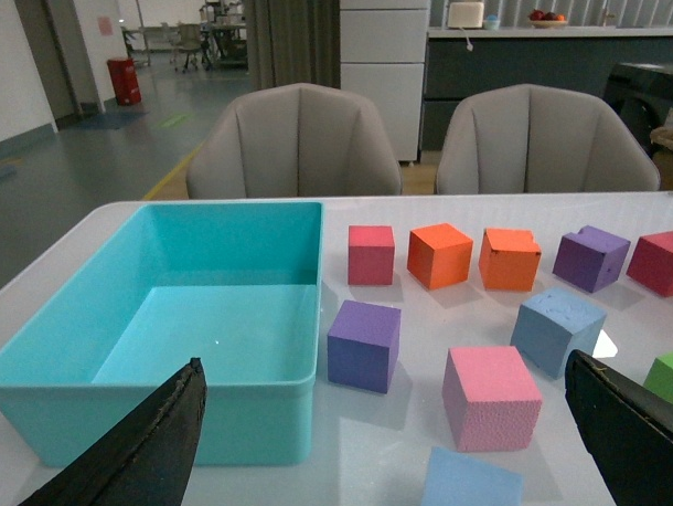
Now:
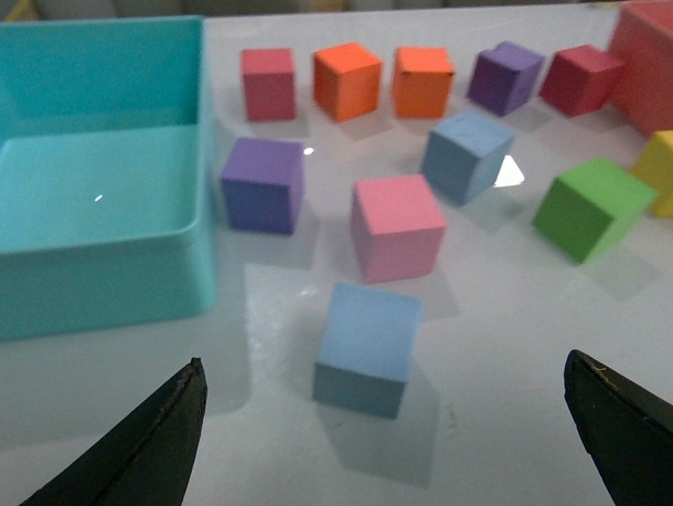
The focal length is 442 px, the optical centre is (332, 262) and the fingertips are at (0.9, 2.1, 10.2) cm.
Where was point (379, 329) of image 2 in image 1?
[479, 503]
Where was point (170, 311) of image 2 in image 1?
[270, 457]
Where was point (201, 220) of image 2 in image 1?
[314, 373]
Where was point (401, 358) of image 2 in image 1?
out of view
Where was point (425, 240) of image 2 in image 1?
[521, 412]
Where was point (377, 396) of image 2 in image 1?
out of view
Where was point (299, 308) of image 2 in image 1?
[391, 470]
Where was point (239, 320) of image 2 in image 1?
[332, 475]
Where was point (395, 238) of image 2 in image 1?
[491, 407]
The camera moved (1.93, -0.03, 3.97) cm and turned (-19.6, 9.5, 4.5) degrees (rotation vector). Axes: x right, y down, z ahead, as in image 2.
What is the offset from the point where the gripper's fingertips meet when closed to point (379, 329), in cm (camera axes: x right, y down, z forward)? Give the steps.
In image 1: (479, 503)
Lens distortion: small, but the parallax is too slight for a reliable depth
Estimated depth ≈ 26.8 cm
Right of the camera = (x - centre x) × depth / focal length = (379 - 332) × 26.8 / 442 = 2.8 cm
Down from the camera = (y - centre y) × depth / focal length = (329 - 262) × 26.8 / 442 = 4.1 cm
Offset = (right, down, depth) - fingertips = (2.8, 4.1, 26.8) - (0.9, 2.1, 10.2) = (1.9, 2.0, 16.6) cm
Would closing now pinch that exact spot? no
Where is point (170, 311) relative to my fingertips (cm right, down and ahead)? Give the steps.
In image 1: (270, 457)
Lens distortion: small
With the camera's turn undone = (270, 457) rotated by (19.6, -9.5, -4.5) degrees = (210, 305)
Shift in x = 210 - 170 = 40 px
Pixels from centre = 210 - 332 = -122 px
Depth = (focal length × move right - pixels from centre × move ahead) / shift = (442 × 1.93 - (-122) × 3.97) / 40 = (853.06 - (-484.34)) / 40 = 1337.4 / 40 = 33.4 cm
Right of the camera = (x - centre x) × depth / focal length = (170 - 332) × 33.4 / 442 = -12.2 cm
Down from the camera = (y - centre y) × depth / focal length = (311 - 262) × 33.4 / 442 = 3.7 cm
Offset = (right, down, depth) - fingertips = (-12.2, 3.7, 33.4) - (0.9, 2.1, 10.2) = (-13.1, 1.6, 23.2) cm
Would closing now pinch that exact spot? no
